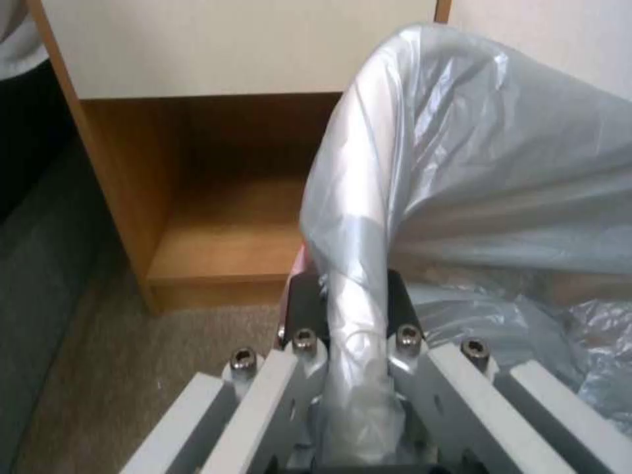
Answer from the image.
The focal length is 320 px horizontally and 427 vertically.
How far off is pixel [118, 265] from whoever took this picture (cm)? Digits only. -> 58.9
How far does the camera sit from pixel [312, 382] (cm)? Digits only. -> 9.6
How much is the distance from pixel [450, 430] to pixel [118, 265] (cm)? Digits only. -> 64.7
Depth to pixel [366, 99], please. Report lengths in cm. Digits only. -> 11.2
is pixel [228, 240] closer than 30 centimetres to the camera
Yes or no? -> no
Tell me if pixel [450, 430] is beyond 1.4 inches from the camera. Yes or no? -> yes
